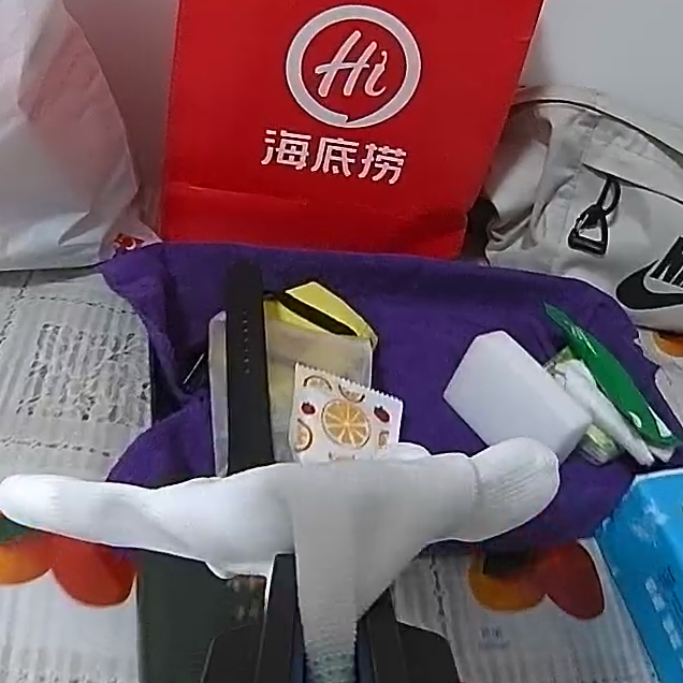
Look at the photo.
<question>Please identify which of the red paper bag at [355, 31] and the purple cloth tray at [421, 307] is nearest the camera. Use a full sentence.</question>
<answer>Looking at the red paper bag at [355, 31] and the purple cloth tray at [421, 307], what sits nearer the lens is the red paper bag.</answer>
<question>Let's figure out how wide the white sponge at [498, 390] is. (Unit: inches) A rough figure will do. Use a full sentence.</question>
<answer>Edge to edge, the white sponge at [498, 390] spans 2 in.</answer>
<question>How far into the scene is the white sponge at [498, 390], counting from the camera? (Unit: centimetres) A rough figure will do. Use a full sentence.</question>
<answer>From the lens, the white sponge at [498, 390] is about 37 cm away.</answer>
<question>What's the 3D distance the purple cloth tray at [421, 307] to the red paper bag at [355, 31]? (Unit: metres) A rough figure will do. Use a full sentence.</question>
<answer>The segment joining the purple cloth tray at [421, 307] and the red paper bag at [355, 31] has a length of 0.20 m.</answer>
